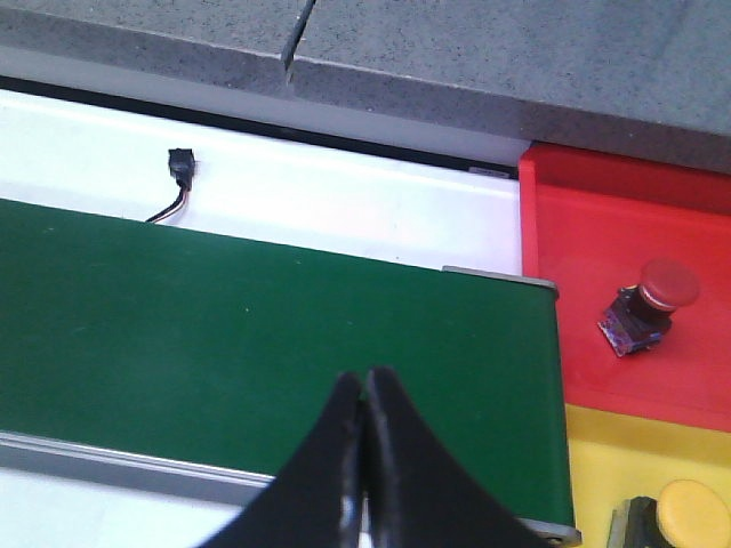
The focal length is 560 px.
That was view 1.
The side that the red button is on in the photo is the right.
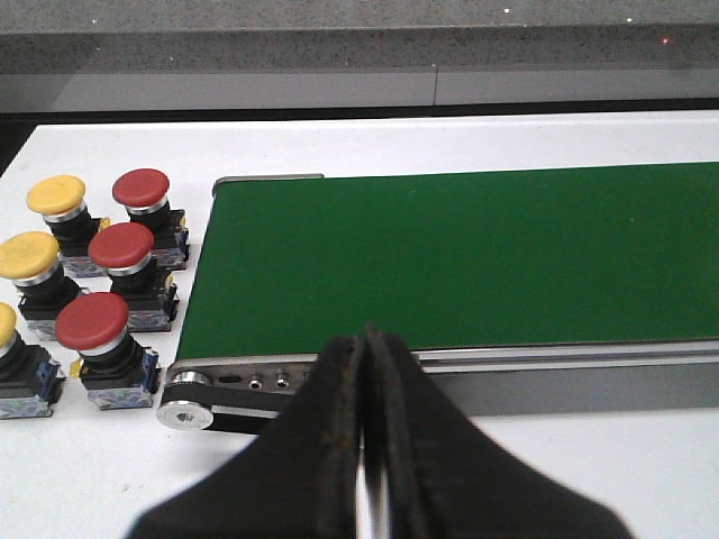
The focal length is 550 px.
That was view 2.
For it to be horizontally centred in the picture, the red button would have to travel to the right.
